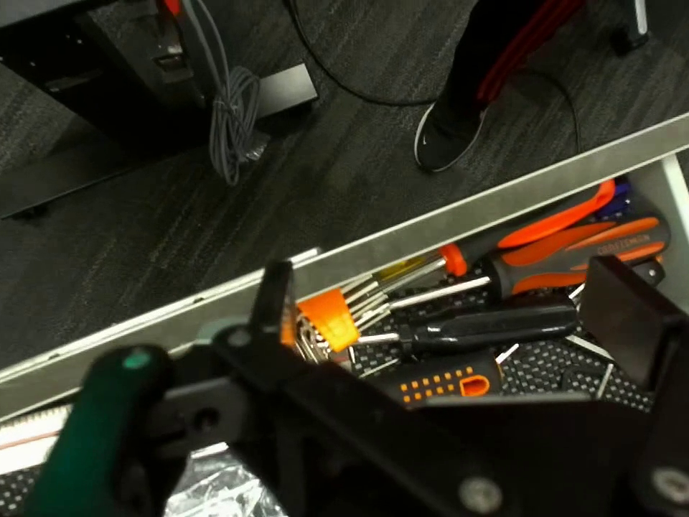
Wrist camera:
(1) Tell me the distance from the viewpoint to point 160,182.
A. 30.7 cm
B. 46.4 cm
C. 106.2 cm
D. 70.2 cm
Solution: C. 106.2 cm
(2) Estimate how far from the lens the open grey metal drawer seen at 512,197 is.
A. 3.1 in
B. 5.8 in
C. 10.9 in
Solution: C. 10.9 in
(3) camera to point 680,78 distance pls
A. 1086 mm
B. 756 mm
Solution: A. 1086 mm
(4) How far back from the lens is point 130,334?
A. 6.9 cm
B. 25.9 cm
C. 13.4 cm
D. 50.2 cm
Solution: B. 25.9 cm
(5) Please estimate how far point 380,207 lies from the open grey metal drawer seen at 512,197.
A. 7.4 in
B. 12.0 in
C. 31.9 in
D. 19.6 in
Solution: C. 31.9 in
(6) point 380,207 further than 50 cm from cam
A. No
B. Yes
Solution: B. Yes
